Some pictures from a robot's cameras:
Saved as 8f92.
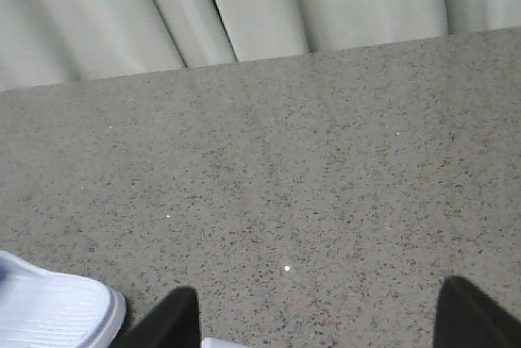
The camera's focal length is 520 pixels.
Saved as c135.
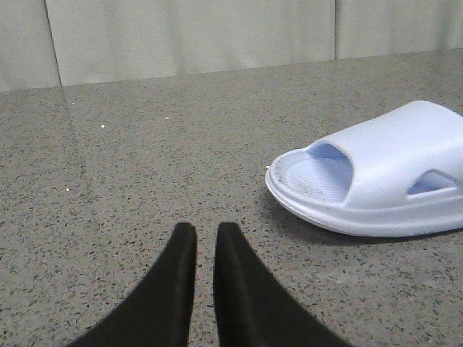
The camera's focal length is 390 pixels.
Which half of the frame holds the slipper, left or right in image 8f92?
Left.
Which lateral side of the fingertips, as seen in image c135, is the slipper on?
Right.
